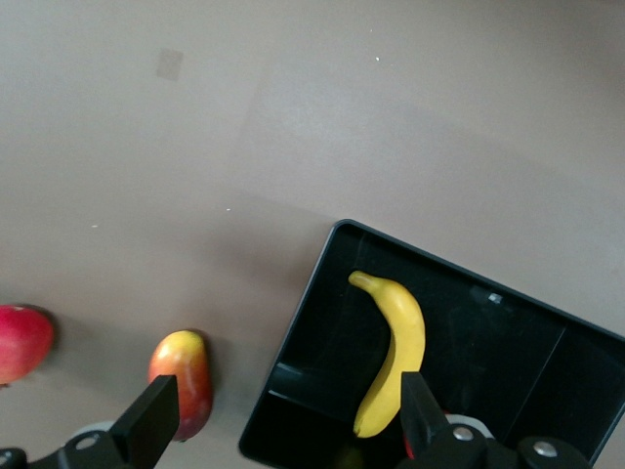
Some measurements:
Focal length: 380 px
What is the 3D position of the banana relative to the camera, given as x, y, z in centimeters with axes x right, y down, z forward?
(8.3, 6.6, 39.2)
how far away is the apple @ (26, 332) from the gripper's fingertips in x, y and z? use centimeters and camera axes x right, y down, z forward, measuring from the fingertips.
(-28.0, 3.2, 21.4)
